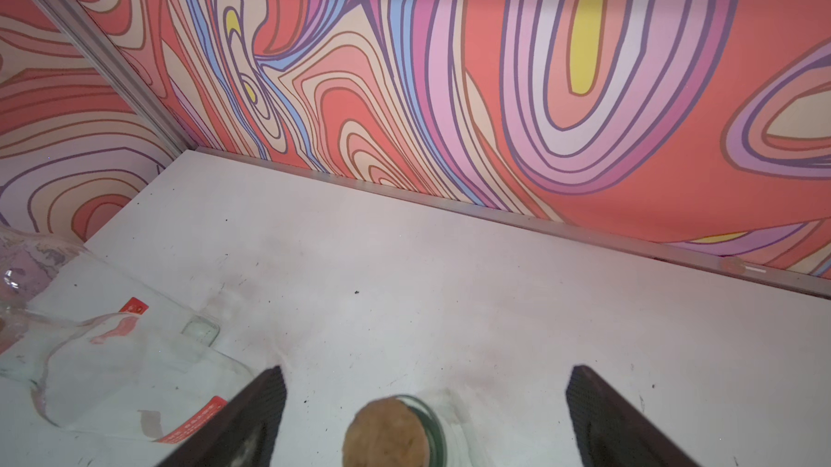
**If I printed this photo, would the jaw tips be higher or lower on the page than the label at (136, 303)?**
lower

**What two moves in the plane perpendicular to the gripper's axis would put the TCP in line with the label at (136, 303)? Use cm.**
29.0 centimetres to the left and 12.9 centimetres down

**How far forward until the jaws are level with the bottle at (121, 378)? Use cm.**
about 6.8 centimetres

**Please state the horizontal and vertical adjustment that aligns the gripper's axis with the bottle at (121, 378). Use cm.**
19.7 centimetres to the left and 9.3 centimetres down

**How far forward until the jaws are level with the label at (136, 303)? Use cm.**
about 17.1 centimetres

